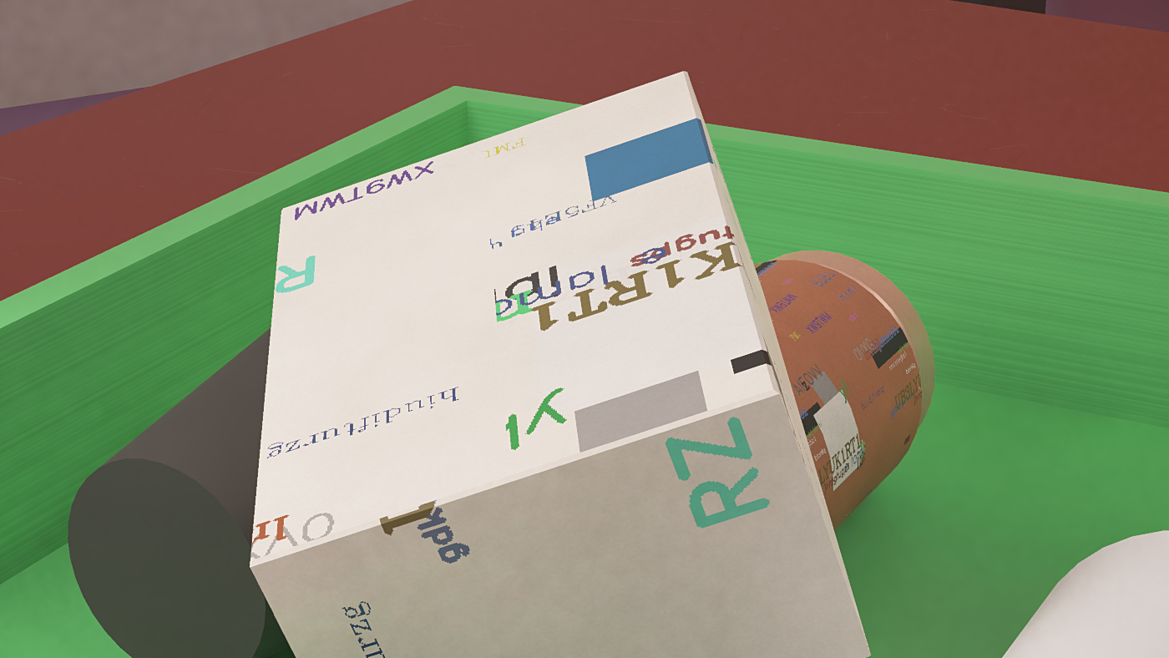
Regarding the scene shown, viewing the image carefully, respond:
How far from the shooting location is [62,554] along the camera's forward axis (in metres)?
0.651

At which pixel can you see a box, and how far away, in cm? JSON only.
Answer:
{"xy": [540, 411], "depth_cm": 42.9}

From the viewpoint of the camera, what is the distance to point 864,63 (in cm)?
112.6

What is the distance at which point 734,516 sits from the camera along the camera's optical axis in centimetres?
42.1

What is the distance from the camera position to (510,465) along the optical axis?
417 millimetres

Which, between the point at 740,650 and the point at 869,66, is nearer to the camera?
the point at 740,650

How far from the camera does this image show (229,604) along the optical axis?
54.5 centimetres

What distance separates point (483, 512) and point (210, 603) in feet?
0.499

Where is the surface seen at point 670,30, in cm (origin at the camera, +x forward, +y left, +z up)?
(118.6, -4.4, 15.3)

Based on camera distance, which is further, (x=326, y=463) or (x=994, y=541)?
(x=994, y=541)

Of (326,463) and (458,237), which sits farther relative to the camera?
(458,237)

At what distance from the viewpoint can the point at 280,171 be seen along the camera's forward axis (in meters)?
0.738

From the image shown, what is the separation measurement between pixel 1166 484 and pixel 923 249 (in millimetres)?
112

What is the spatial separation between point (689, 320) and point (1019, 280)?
0.315 metres

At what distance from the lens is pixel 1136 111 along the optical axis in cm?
104.7

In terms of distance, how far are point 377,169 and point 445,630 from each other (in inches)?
14.09

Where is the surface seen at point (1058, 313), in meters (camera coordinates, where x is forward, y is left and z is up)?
(0.728, -0.149, 0.005)

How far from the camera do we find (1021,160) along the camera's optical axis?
98.3 cm
